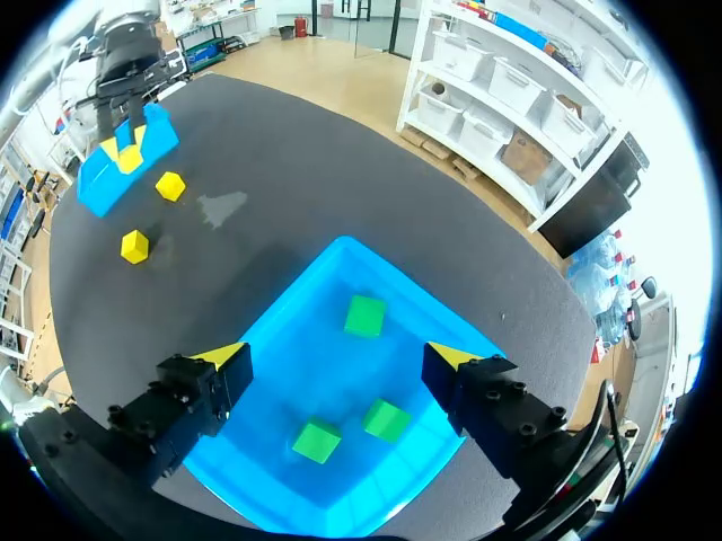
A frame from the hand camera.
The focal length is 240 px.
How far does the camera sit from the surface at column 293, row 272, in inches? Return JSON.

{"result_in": 9.5}

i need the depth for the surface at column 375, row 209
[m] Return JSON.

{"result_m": 0.276}

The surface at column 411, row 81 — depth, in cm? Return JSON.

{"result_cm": 104.2}

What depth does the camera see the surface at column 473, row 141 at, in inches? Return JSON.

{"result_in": 43.6}

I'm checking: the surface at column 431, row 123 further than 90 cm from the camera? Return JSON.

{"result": true}

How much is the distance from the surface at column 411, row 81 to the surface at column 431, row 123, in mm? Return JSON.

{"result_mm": 297}

